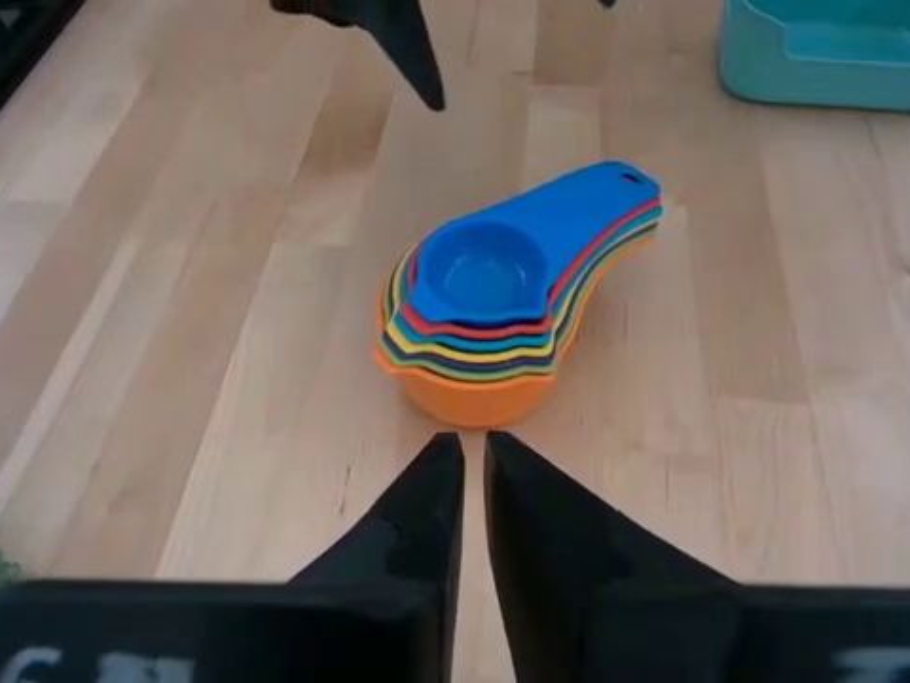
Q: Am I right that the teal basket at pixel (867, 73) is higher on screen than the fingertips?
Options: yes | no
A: yes
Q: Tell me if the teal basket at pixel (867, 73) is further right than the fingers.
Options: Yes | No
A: Yes
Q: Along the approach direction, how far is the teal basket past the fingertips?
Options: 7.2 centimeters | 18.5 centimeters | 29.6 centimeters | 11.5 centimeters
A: 29.6 centimeters
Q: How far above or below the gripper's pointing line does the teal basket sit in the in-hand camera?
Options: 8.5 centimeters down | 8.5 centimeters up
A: 8.5 centimeters up
